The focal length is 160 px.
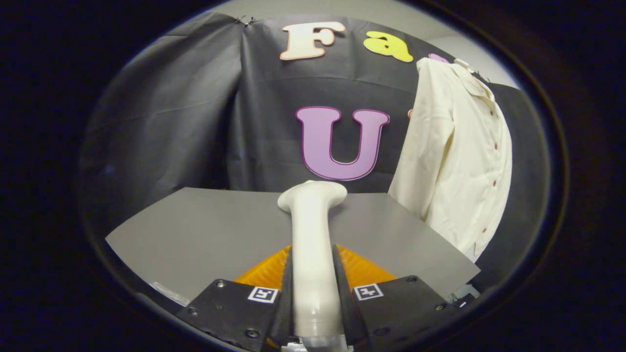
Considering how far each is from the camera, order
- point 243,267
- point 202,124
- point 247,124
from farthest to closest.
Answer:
1. point 247,124
2. point 202,124
3. point 243,267

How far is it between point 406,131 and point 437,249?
0.49m

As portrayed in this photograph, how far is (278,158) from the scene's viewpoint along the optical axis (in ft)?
1.90

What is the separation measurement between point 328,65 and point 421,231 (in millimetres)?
622

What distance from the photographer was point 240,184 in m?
0.52

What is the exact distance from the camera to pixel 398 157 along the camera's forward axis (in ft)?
1.74

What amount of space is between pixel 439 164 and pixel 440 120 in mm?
79

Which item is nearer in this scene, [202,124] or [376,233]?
[376,233]

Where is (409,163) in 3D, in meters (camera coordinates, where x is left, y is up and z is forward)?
(-0.174, 0.041, 0.262)

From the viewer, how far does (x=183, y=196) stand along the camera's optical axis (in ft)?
0.88

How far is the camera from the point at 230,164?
49.0 cm

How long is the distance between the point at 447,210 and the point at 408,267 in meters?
0.15

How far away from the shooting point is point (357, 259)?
0.359ft

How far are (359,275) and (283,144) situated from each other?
0.55 m

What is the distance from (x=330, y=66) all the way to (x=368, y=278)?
0.65m

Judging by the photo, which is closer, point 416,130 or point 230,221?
point 230,221

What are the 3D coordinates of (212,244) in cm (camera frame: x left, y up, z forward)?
(12.2, -8.4, 14.6)

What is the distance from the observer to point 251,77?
16.57 inches

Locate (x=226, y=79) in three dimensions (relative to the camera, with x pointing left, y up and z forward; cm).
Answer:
(29.1, 38.3, 35.1)

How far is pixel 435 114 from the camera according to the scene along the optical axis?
0.18m

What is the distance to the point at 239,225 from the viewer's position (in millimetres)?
200

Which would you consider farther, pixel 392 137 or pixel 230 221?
pixel 392 137

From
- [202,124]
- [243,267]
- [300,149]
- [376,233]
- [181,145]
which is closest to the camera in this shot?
[243,267]
